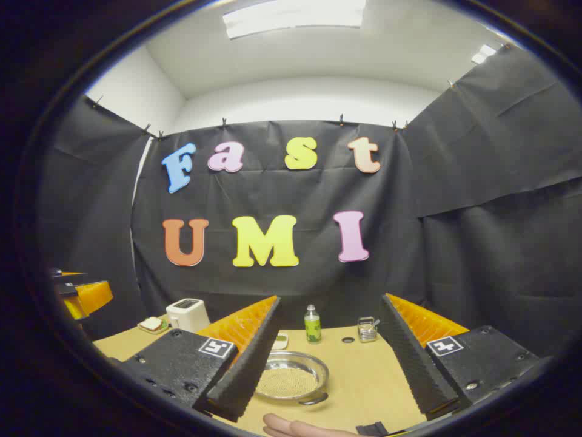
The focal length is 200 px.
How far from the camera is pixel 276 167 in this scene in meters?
1.19

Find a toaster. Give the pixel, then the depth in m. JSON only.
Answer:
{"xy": [187, 312], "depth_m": 0.630}

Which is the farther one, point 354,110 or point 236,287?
point 354,110

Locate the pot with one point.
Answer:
(292, 380)

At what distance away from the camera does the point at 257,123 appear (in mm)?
1267

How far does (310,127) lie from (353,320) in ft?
4.84

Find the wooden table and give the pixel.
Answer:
(362, 376)

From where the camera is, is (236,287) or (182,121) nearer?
(236,287)

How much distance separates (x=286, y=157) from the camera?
3.991 feet

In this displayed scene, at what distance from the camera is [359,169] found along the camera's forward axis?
116.8cm

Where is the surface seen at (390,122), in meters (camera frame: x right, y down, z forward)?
(0.869, -1.035, 1.431)

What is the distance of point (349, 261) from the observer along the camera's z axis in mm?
996

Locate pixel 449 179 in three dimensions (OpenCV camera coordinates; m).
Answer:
(0.797, -0.241, 0.735)

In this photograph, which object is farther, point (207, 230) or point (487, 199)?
point (207, 230)

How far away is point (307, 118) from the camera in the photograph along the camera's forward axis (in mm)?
1421

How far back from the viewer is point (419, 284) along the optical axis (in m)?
0.89

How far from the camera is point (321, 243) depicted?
1.04 meters

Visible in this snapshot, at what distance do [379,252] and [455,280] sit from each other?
47.2cm

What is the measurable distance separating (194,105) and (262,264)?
1.58m

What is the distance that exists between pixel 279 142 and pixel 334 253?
890 mm
